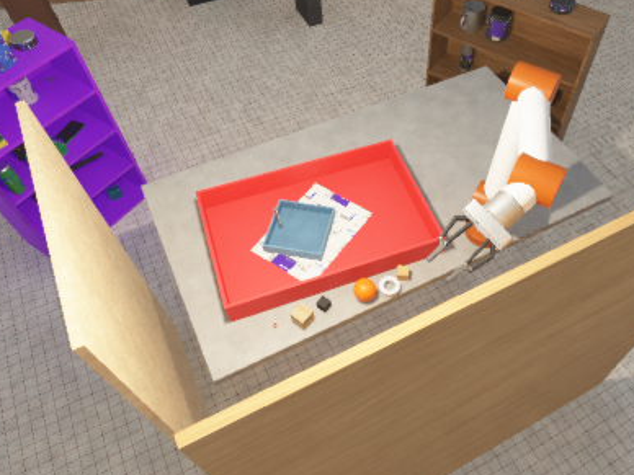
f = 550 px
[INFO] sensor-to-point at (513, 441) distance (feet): 6.6
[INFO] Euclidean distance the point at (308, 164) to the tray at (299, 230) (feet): 0.7
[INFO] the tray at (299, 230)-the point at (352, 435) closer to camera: point at (352, 435)
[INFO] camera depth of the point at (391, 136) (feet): 5.9
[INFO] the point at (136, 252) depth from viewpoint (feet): 8.8
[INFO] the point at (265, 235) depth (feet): 5.3
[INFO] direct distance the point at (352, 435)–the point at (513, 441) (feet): 4.2
